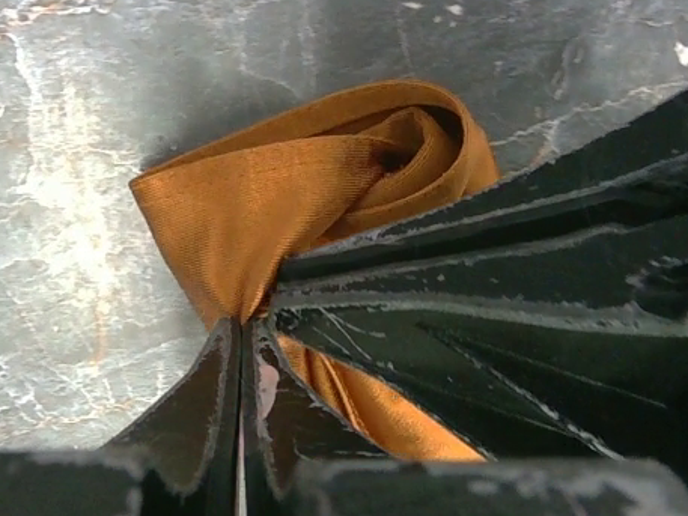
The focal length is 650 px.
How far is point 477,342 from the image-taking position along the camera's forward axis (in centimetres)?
11.8

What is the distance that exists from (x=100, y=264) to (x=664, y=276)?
13.2 cm

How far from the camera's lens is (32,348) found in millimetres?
172

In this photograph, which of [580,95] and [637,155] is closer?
[637,155]

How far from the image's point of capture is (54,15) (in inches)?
5.76

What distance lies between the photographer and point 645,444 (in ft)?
0.375

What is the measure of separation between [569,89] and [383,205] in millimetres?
66

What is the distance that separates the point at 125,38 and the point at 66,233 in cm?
5.3

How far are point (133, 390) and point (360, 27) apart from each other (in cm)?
11.7

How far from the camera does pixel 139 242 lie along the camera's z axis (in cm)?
16.9

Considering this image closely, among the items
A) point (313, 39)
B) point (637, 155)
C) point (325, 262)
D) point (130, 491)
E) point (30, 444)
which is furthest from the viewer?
point (30, 444)

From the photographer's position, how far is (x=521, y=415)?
4.83 inches

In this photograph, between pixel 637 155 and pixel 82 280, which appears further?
pixel 82 280

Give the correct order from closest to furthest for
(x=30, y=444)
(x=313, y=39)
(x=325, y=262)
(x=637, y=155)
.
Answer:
1. (x=637, y=155)
2. (x=325, y=262)
3. (x=313, y=39)
4. (x=30, y=444)

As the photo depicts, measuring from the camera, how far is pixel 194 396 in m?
0.095

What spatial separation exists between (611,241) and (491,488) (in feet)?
0.248

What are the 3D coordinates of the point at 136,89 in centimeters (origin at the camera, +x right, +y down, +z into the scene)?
(-5.2, -4.2, 15.6)

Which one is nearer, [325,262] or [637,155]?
[637,155]

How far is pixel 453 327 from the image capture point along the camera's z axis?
11.6 cm

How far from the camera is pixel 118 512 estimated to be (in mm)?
31

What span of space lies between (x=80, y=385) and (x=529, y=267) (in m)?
0.131

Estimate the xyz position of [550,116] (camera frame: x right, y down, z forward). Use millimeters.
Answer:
(53, -37, 180)

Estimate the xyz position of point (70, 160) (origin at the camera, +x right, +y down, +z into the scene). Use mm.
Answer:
(-70, -25, 158)
